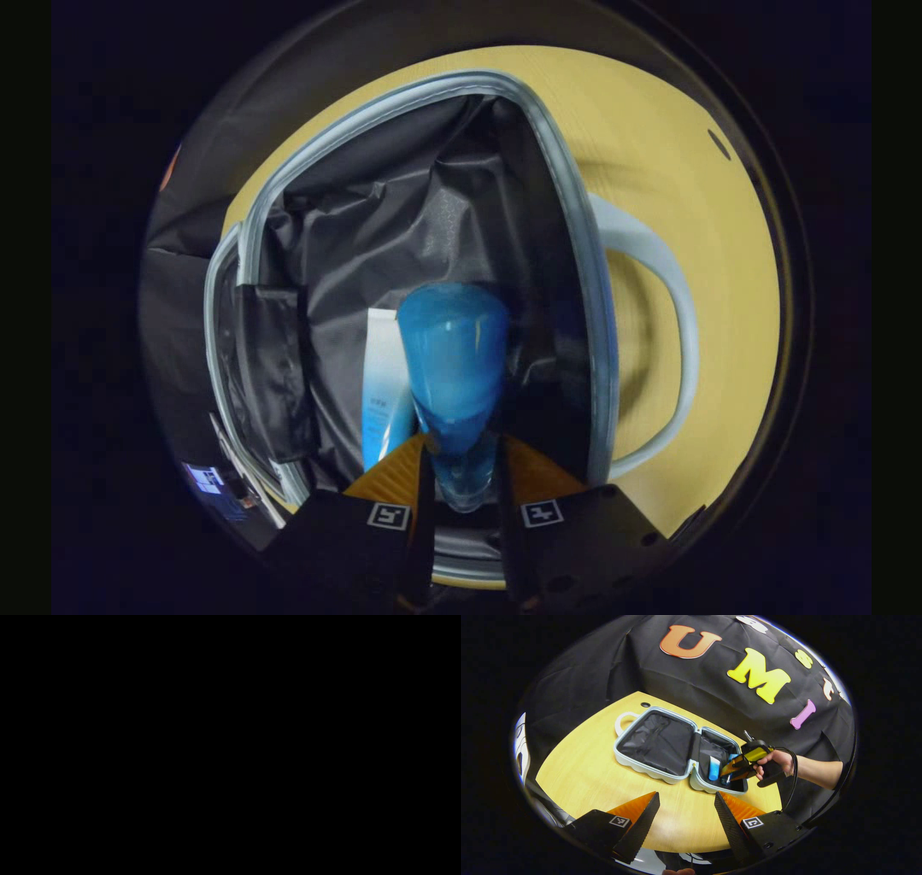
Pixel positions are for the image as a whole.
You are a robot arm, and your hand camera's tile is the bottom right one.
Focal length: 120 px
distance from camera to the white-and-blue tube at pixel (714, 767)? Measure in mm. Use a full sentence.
From the lens, the white-and-blue tube at pixel (714, 767) is about 427 millimetres away.
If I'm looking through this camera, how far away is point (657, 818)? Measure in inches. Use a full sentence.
The z-distance from the camera to point (657, 818) is 9.1 inches.
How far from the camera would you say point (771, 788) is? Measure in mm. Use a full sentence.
The distance from the camera to point (771, 788) is 587 millimetres.
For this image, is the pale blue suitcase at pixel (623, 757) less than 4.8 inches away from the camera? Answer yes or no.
no
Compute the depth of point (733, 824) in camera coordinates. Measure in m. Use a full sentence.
Point (733, 824) sits 0.072 metres from the camera.
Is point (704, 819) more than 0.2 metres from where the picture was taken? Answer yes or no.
yes
